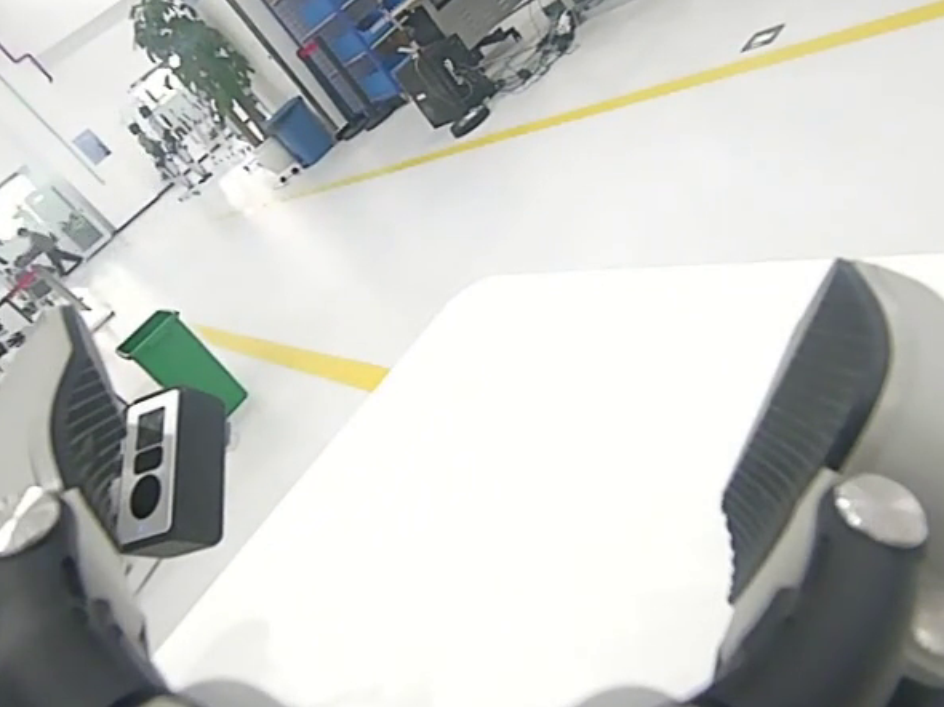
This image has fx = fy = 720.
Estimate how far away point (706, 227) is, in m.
1.84
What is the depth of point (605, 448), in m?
0.44
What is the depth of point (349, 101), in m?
5.69
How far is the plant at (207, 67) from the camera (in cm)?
584.8
